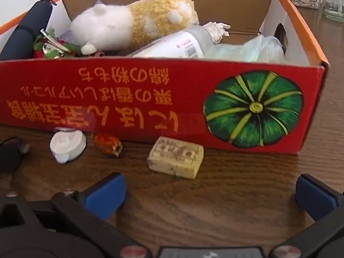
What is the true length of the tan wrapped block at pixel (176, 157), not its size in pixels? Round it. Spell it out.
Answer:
three centimetres
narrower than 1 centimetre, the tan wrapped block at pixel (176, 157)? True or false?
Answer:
false
